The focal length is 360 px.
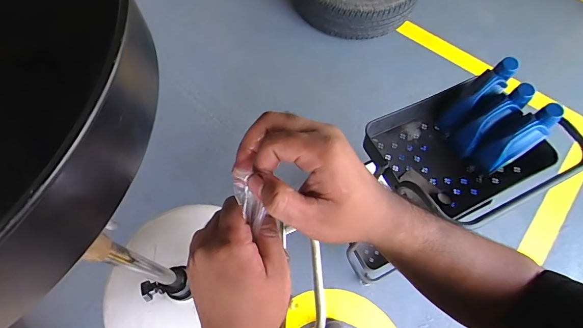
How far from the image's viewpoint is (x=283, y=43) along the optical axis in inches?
74.79

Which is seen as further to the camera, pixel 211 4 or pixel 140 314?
pixel 211 4

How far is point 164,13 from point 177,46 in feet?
1.357

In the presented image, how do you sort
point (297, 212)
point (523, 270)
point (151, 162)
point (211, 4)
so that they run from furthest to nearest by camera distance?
point (211, 4), point (151, 162), point (523, 270), point (297, 212)

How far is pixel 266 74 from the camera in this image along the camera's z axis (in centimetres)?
184.2

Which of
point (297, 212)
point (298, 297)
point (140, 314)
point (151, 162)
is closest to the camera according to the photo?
point (297, 212)

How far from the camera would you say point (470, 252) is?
339 mm

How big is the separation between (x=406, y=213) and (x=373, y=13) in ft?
5.598

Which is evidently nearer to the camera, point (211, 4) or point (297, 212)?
point (297, 212)

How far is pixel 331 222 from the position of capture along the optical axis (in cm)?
25.8

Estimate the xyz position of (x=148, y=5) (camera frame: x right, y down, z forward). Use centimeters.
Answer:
(-80.2, -89.0, 203.3)

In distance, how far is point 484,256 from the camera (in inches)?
13.79

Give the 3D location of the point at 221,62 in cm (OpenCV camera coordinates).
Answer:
(-35.2, -50.9, 182.3)

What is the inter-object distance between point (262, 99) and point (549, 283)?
1572mm

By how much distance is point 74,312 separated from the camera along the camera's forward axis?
4.558 feet

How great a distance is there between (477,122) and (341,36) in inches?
46.91

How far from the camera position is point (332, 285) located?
1387 millimetres

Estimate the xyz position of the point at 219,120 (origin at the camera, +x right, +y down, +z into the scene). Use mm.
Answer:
(-344, -209, 1740)

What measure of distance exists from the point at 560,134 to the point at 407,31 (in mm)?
1321

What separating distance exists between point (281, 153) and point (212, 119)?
5.050 ft

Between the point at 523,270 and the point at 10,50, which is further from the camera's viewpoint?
the point at 10,50

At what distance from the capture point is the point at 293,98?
1.802 m

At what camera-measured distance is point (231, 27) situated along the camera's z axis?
2.002 m
